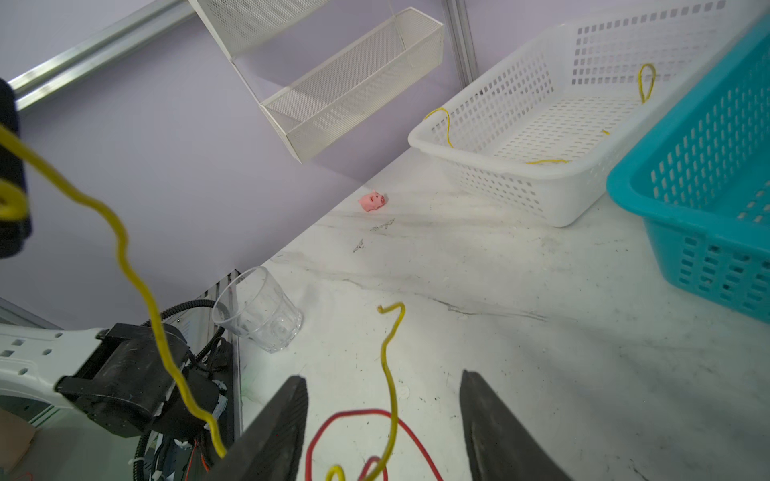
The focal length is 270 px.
Out of the white basket near x=311, y=122 and the teal basket near x=691, y=179, the one positioned farther from the gripper's fingertips is the white basket.
Pushing the teal basket near x=691, y=179 to the pink pig toy near x=373, y=201 moves it, in depth from the camera, farther
The answer for where the pink pig toy near x=373, y=201 is vertically in the image relative to the white basket near x=311, y=122 is down.
Horizontal move in the image needed to bring the teal basket near x=691, y=179 to the pink pig toy near x=373, y=201: left.
